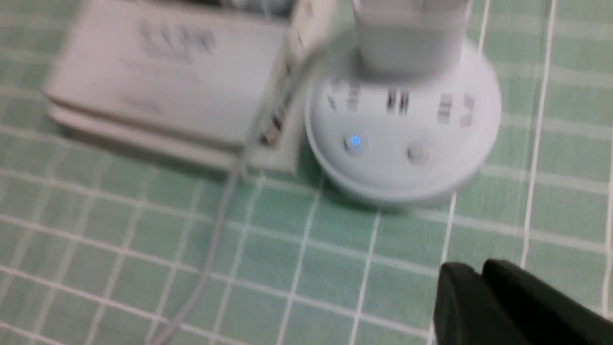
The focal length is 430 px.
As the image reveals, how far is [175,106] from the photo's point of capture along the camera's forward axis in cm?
33.1

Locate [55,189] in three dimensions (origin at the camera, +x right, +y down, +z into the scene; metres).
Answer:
(-0.223, 0.008, 0.374)

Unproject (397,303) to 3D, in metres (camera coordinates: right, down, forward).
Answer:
(0.055, 0.083, 0.292)

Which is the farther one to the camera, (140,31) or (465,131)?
(140,31)

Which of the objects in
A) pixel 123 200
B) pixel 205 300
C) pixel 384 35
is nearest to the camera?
pixel 384 35

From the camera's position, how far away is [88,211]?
1.185ft

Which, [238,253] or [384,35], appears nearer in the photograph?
[384,35]

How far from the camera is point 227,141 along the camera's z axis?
0.315 metres

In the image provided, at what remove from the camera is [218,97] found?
1.074 ft

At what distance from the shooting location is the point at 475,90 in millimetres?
297

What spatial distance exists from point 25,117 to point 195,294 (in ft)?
0.806

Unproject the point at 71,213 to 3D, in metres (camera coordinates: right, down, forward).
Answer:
(-0.204, 0.028, 0.364)

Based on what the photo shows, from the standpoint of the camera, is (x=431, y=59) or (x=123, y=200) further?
(x=123, y=200)

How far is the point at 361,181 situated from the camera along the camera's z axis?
0.971ft

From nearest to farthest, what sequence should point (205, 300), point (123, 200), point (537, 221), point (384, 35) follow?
point (384, 35), point (537, 221), point (205, 300), point (123, 200)

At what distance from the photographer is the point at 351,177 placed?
0.298 meters

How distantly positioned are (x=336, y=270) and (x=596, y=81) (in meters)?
0.231

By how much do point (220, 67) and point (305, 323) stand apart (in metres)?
0.200

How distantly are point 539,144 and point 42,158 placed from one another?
1.338 feet

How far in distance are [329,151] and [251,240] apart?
0.296ft

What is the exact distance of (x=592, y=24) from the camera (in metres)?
0.326

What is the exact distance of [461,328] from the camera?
0.283 ft

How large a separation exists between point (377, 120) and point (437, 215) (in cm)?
7.9
